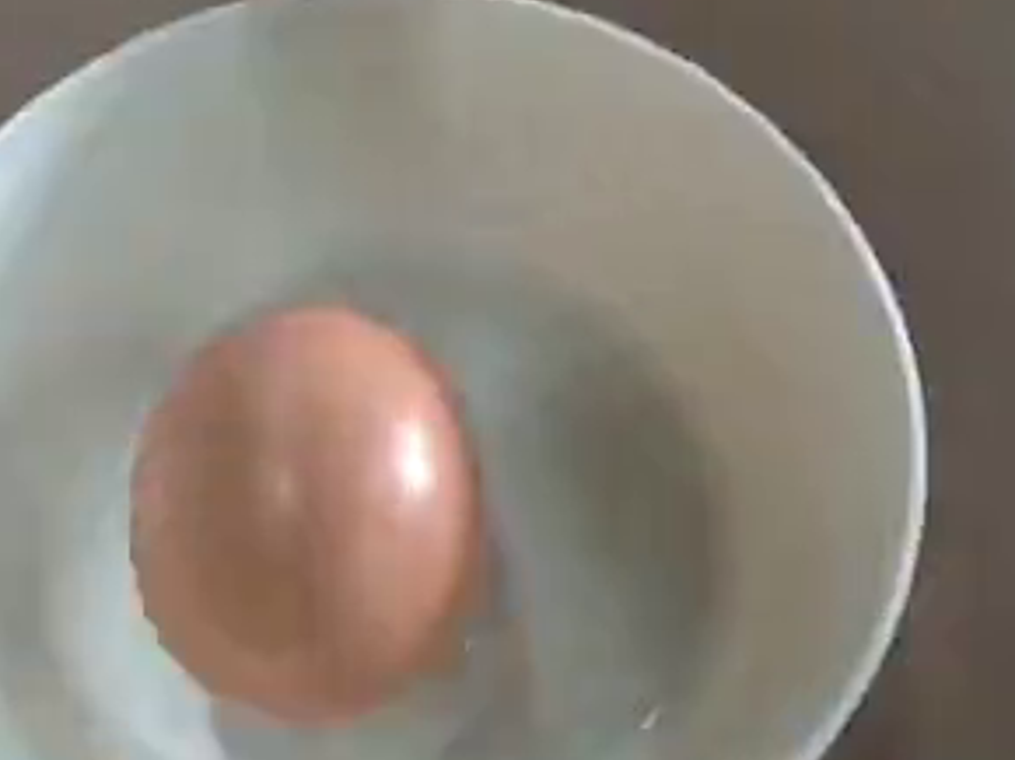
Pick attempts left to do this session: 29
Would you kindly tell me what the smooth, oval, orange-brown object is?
It is an egg.
Estimate the camera's range to the orange-brown egg at (306, 516). Reply in plain English.
Its depth is about 0.149m.
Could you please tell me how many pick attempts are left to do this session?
29 pick attempts
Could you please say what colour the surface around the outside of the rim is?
Dark brown
Could you tell me the width of the orange-brown egg at (306, 516)? Reply in plain English.
My estimate is 0.042m.
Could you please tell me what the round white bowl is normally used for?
Holding food or liquids
